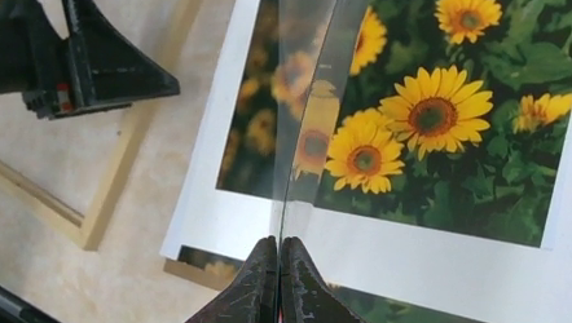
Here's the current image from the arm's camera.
Input: What's the distance from my viewpoint to the point at 520,98?
Output: 0.353 m.
Input: Which is the far one, the point at 69,296 or the point at 436,91?
Output: The point at 69,296.
Input: The point at 87,279 is how far from the camera?
Output: 0.517 m.
Input: How much greater is the camera distance to the point at 210,21 than to the point at 461,30?
Output: 0.123 m.
Input: Work out how far the point at 87,279 is from the point at 69,296.
Output: 0.028 m.
Input: what is distance of the point at 388,282 to the camera
Output: 0.372 m.
Input: Tell me how far it is between the point at 461,30 and the point at 436,91.
Output: 0.045 m.
